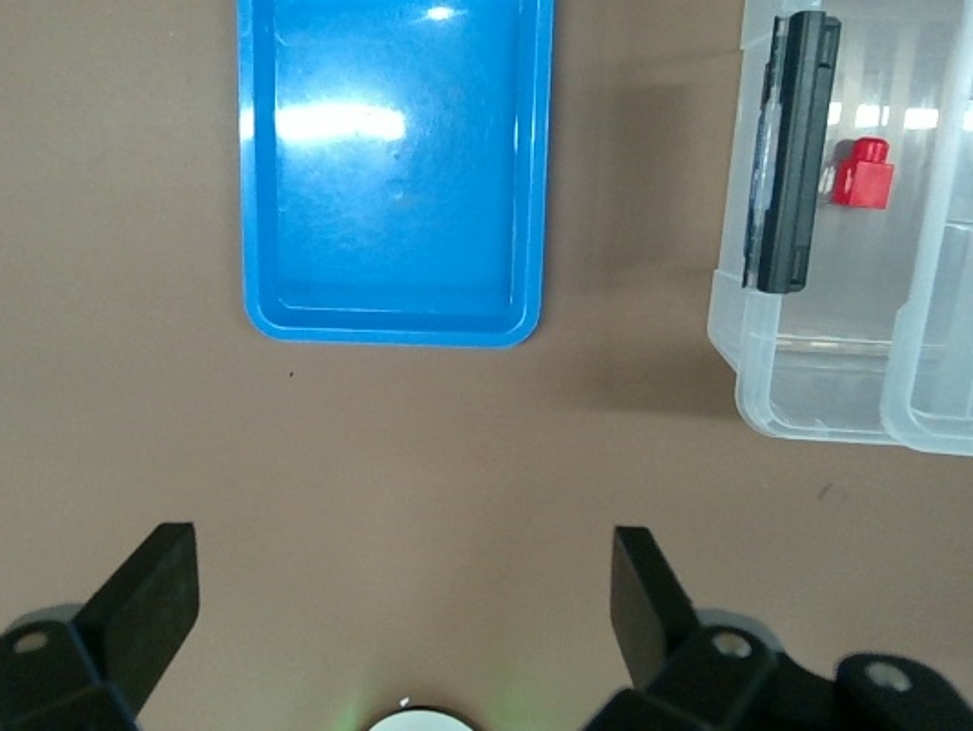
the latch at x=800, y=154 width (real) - 0.041 m
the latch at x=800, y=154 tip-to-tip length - 0.178 m
